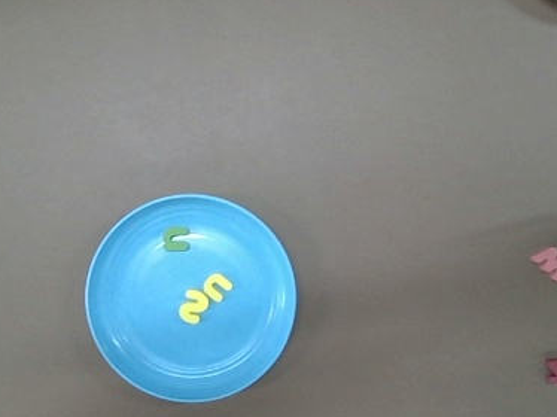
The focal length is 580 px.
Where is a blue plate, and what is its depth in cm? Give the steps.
Location: (176, 352)
Edges: (87, 298), (295, 298)
Apparent size = 295 - 87 = 208 px
Physical size ≈ 19.6 cm
Depth = focal length * physical size / apparent size = 580 * 19.6 / 208 = 54.7 cm
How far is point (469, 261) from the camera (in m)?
0.57
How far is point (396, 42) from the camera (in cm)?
55.5
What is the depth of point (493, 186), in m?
0.56
